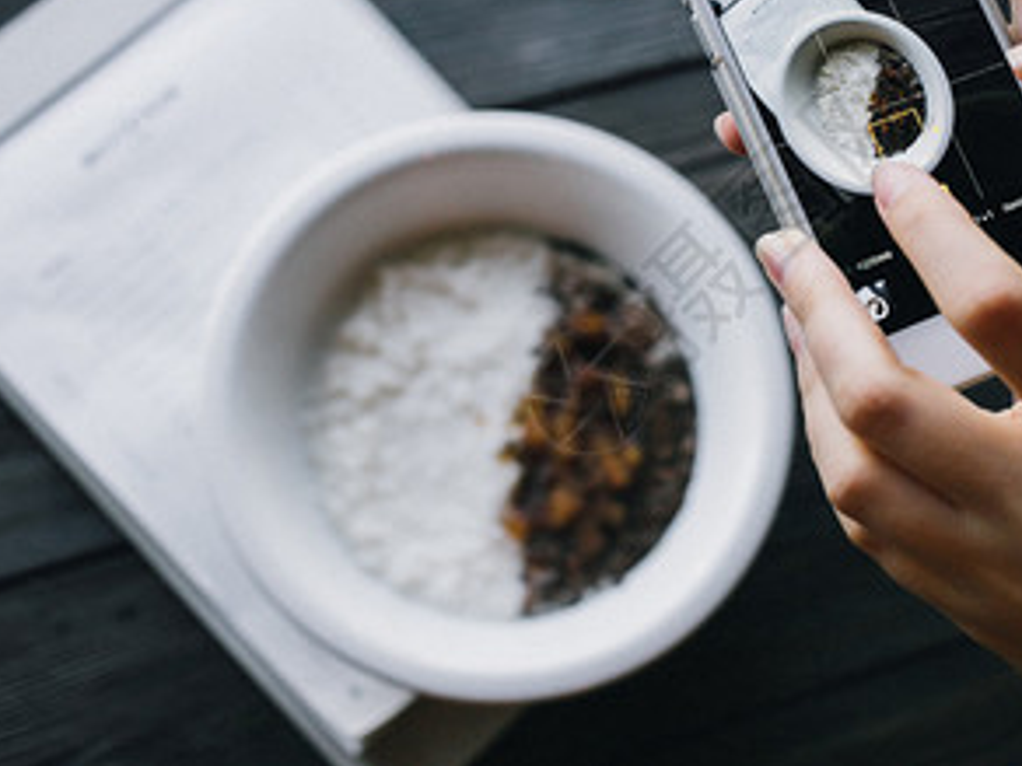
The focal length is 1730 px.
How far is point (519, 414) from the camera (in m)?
0.479
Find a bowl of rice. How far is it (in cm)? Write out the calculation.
Location: (498, 407)
Opposite edges: (246, 253), (750, 561)
Size in pixels = √((750 − 246)² + (561 − 253)²) = 591 px
Physical size ≈ 15.8 cm
Depth = focal length × physical size ÷ size in pixels = 1730 × 15.8 ÷ 591 = 46.3 cm
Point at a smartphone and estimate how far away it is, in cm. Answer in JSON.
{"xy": [862, 43], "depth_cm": 40.9}
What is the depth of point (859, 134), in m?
0.402
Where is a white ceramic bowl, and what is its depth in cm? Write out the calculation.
Location: (435, 204)
Opposite edges: (267, 225), (729, 582)
Size in pixels = √((729 − 267)² + (582 − 225)²) = 584 px
Physical size ≈ 14.5 cm
Depth = focal length × physical size ÷ size in pixels = 1730 × 14.5 ÷ 584 = 43.0 cm
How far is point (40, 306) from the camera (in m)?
0.488
